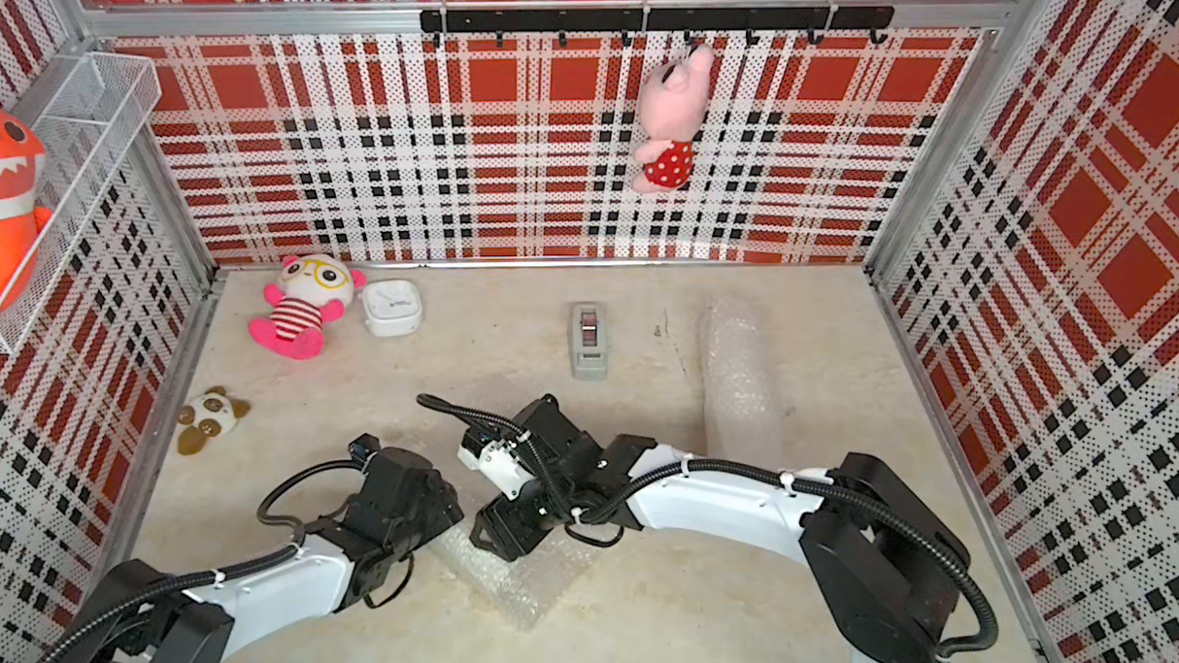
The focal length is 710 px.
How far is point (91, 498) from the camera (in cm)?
95.7
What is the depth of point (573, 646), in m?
0.844
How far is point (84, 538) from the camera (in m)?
0.937
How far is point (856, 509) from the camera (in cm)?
53.7
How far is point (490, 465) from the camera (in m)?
0.807
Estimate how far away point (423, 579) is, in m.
0.883
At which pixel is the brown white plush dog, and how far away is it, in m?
(213, 413), 1.014 m
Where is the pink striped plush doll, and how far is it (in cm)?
(312, 291), 111.8 cm
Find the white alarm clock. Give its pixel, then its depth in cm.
(392, 307), 114.2 cm
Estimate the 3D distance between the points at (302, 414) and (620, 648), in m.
0.551
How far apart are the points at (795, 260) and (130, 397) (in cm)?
111.5
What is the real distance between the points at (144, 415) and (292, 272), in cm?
32.0
